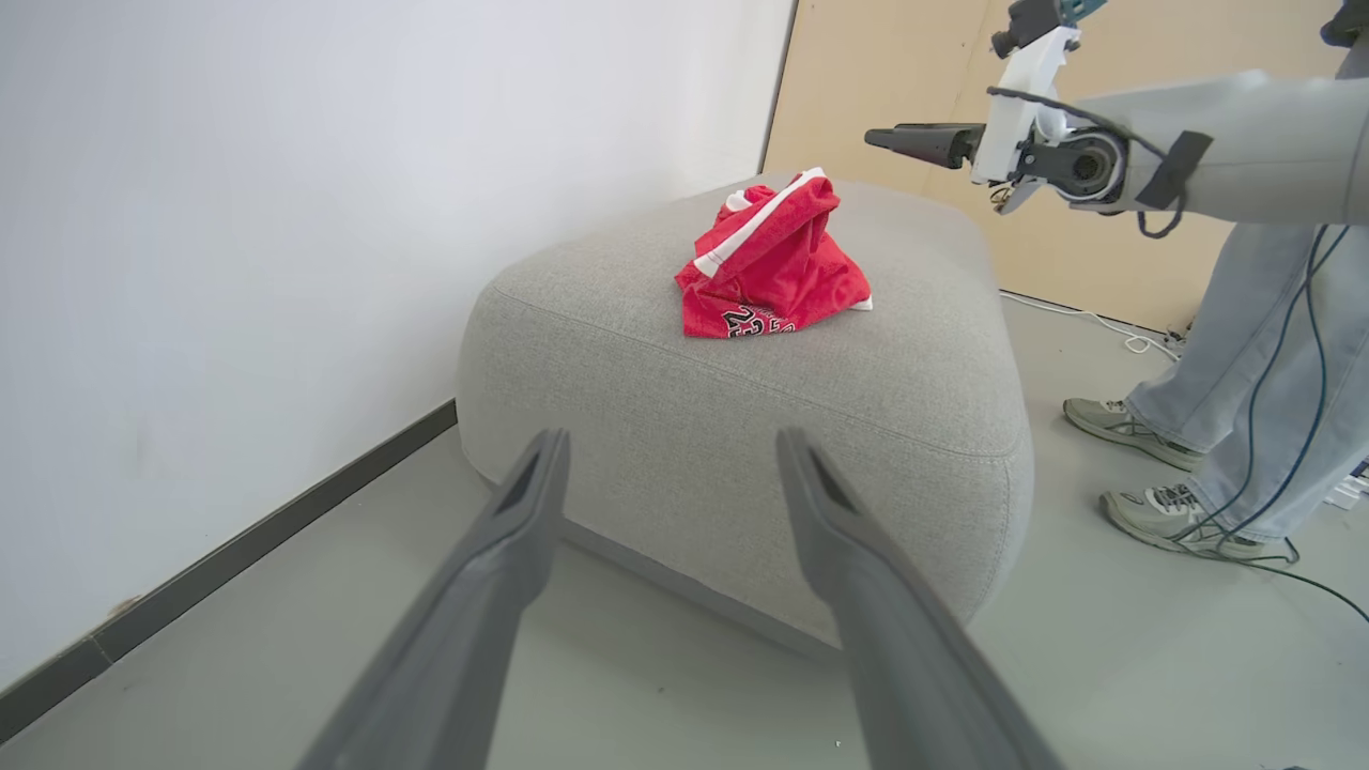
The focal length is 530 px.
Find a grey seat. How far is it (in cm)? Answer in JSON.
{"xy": [748, 416], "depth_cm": 42.3}
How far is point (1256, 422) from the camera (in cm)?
74.8
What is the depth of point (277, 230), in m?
0.499
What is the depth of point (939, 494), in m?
0.385
